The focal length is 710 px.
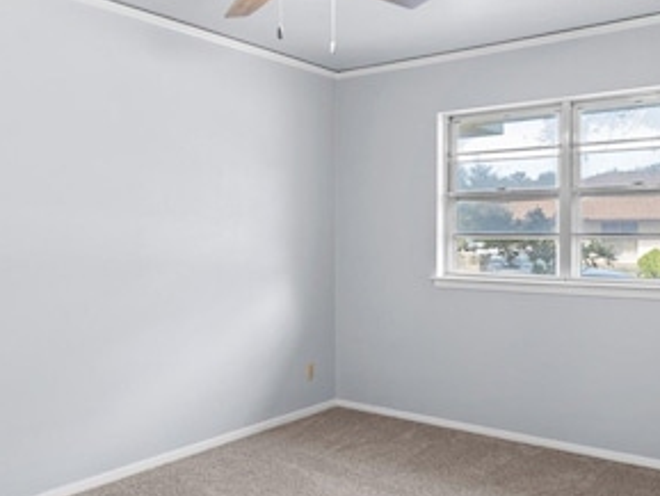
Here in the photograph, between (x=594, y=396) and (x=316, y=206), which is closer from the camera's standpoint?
(x=594, y=396)

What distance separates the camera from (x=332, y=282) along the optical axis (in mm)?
5239

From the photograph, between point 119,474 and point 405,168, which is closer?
point 119,474

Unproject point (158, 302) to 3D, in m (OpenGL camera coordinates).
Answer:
(-0.96, -0.30, -3.90)

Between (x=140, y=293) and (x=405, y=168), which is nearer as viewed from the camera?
(x=140, y=293)

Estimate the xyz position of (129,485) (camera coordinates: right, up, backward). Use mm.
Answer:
(-1030, -1208, -3572)

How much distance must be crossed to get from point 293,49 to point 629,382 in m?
2.85

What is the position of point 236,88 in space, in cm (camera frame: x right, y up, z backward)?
(-60, 101, -438)

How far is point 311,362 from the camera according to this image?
506 centimetres

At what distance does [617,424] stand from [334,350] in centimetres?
196

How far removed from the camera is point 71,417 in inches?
135

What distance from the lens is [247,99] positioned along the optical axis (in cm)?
447

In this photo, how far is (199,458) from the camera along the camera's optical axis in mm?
4030

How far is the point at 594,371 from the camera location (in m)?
4.23

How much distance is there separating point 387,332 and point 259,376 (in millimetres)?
995

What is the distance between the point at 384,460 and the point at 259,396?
96 centimetres

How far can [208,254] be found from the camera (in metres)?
4.22

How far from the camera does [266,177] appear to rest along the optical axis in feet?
15.2

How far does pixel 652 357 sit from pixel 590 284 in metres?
0.51

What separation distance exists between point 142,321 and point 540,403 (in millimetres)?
2437

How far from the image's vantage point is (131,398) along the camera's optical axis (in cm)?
374
